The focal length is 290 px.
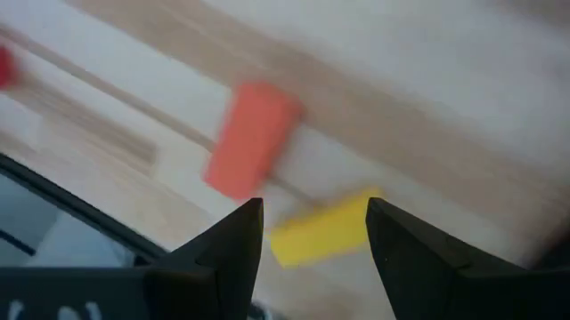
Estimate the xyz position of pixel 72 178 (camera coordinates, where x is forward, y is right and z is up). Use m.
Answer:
(0.215, -0.163, -0.012)

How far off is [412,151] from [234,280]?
0.420ft

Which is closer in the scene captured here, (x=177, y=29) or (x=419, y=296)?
(x=419, y=296)

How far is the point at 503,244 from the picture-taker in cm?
17.0

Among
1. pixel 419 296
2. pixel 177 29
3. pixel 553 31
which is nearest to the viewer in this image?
pixel 419 296

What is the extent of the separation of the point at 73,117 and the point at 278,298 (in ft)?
0.641

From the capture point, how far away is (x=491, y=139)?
0.151 meters

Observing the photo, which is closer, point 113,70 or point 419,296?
point 419,296

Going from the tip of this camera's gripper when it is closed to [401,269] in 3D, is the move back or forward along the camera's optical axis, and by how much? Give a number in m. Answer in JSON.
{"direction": "back", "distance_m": 0.030}

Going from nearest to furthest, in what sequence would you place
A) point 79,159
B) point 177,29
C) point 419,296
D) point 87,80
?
point 419,296 → point 177,29 → point 87,80 → point 79,159

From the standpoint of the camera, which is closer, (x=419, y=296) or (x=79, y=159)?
(x=419, y=296)

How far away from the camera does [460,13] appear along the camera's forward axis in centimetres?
13.4

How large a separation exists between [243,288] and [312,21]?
13.0cm

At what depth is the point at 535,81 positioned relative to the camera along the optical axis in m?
0.138

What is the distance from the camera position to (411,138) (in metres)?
0.158

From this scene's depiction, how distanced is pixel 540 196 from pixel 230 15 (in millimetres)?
196

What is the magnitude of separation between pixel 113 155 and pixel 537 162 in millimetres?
259

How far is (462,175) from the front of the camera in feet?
0.526

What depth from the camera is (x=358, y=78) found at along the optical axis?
0.502 feet

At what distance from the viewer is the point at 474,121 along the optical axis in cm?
14.9

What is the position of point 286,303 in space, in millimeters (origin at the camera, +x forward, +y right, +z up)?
(219, -1, -108)

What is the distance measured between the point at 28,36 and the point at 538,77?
11.43 inches

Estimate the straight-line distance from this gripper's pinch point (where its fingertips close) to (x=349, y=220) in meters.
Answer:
0.069

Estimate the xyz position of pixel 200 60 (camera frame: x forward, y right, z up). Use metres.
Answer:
(0.165, -0.050, 0.059)

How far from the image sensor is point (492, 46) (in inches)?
5.37

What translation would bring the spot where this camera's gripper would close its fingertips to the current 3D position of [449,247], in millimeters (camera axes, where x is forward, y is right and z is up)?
(-43, 27, -1)

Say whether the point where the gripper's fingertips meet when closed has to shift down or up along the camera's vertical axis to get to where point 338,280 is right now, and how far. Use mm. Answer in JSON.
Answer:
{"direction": "down", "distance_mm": 64}
